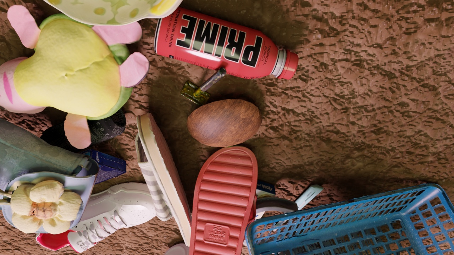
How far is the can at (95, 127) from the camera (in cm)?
49.9
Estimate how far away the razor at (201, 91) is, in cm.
43.1
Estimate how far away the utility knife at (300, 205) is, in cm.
60.5
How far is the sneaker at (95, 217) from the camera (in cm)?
58.4
